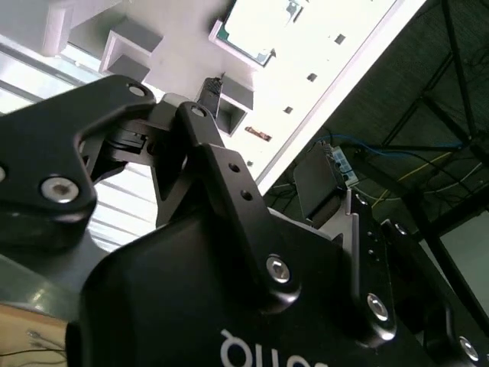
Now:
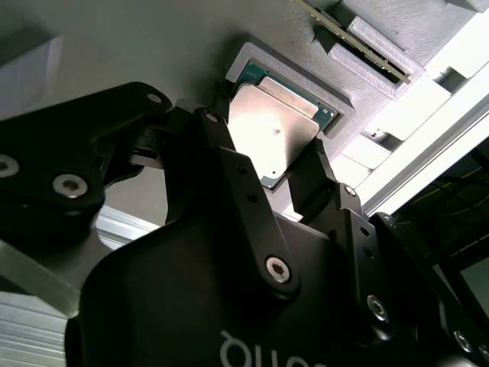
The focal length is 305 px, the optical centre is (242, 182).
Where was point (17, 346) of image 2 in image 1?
hidden
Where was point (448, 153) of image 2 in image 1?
[376, 44]
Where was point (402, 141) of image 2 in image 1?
[346, 36]
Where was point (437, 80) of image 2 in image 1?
out of view
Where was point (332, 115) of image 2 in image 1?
[298, 6]
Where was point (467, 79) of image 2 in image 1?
out of view
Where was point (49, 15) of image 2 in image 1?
out of view
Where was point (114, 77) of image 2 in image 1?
out of view
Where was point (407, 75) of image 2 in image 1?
out of view
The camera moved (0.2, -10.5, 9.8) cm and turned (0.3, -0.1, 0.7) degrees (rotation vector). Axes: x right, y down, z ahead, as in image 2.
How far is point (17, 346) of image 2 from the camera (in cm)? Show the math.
Match in image 1: hidden, so can't triangulate
Depth ≈ 36.1 cm
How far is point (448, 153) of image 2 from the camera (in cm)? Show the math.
Match in image 1: (376, 44)
Lens distortion: small
Without the rotation = (376, 44) rotated by (-0.3, 0.1, -0.7) degrees = (375, 44)
Shift in y = 44 − 153 = -109 px
Pixels from centre = 44 − 182 = -138 px
Depth = (focal length × move down − pixels from centre × move ahead) ÷ shift = (305 × (-10.5) − (-138) × 9.8) ÷ (-109) = (-3202.5 − (-1352.4)) ÷ (-109) = -1850.1 ÷ (-109) = 17.0 cm
